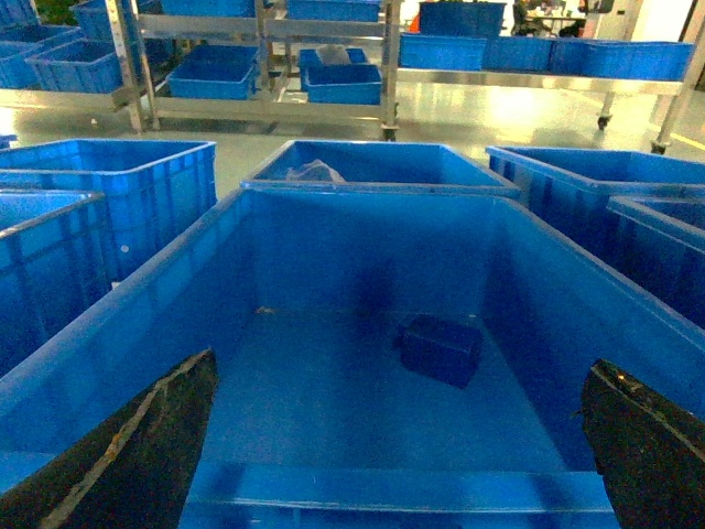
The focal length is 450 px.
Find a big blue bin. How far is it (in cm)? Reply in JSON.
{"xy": [442, 173], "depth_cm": 93.8}
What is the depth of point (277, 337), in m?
0.51
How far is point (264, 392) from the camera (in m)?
0.43
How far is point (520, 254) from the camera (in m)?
0.45
